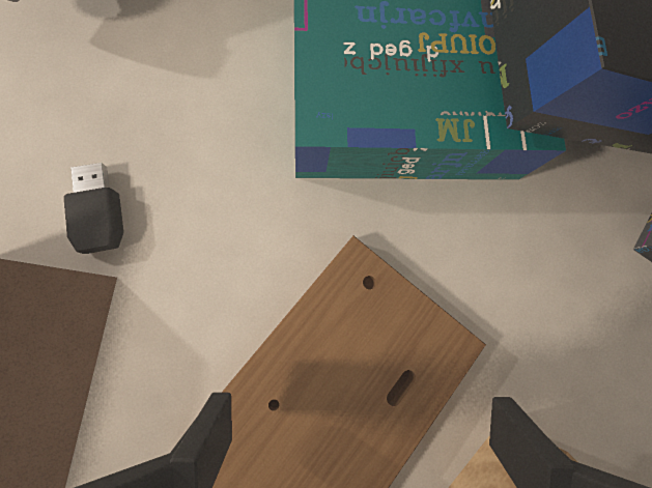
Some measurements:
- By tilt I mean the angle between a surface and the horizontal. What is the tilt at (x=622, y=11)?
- About 14°.
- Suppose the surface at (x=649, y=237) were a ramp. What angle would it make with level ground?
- About 90°.
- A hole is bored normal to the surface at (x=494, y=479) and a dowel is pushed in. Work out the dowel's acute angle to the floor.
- About 0°.
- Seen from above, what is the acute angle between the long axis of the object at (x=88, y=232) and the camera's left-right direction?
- About 78°.
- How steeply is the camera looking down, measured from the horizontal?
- About 78°.
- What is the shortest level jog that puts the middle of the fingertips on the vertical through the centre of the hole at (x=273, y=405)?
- About 1 inch.
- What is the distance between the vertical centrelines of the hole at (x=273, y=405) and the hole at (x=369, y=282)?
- About 2 inches.
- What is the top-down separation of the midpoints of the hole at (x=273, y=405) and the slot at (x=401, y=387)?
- About 2 inches.
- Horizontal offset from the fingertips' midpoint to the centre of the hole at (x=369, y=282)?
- About 2 inches.
